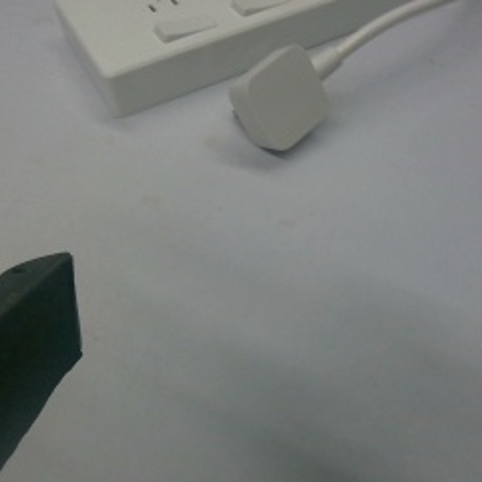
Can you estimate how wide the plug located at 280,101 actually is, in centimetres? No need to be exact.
4 centimetres
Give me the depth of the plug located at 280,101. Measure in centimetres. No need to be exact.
18 centimetres
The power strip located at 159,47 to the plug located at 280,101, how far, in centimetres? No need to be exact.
7 centimetres
